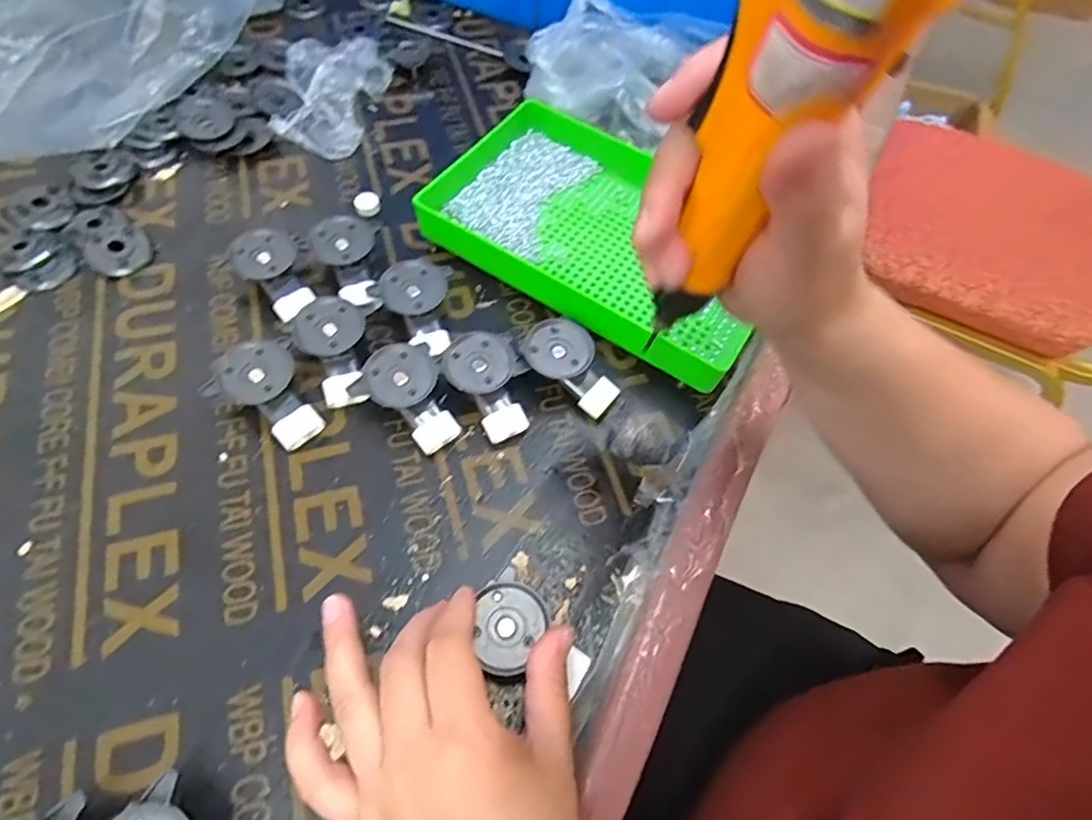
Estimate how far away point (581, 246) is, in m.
0.412
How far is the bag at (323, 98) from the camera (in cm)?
50.5
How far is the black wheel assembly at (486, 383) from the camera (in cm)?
37.3
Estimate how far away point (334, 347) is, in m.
0.364
